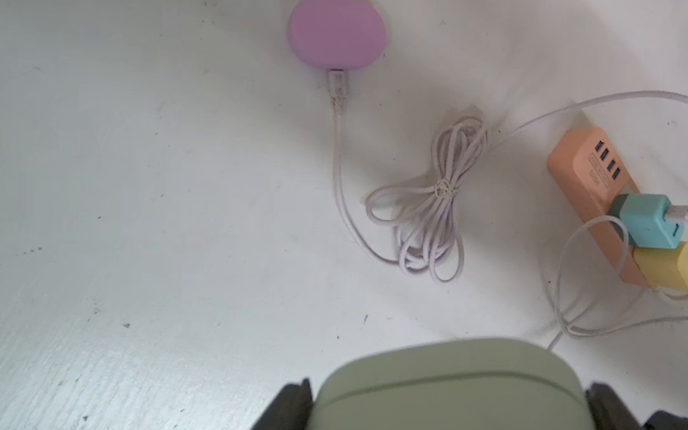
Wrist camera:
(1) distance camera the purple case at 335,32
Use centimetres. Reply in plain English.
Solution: The range from the camera to the purple case at 335,32 is 26.2 cm.
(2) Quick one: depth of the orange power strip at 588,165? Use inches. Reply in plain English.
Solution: Along the camera's viewing axis, the orange power strip at 588,165 is 12.7 in out.
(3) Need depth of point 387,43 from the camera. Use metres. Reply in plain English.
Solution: Seen from the camera, point 387,43 lies at a depth of 0.296 m.
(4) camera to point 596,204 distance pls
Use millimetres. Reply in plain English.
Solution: Point 596,204 has a depth from the camera of 329 mm.
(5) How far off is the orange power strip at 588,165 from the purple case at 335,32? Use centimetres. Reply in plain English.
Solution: distance from the purple case at 335,32 to the orange power strip at 588,165 is roughly 22.7 cm
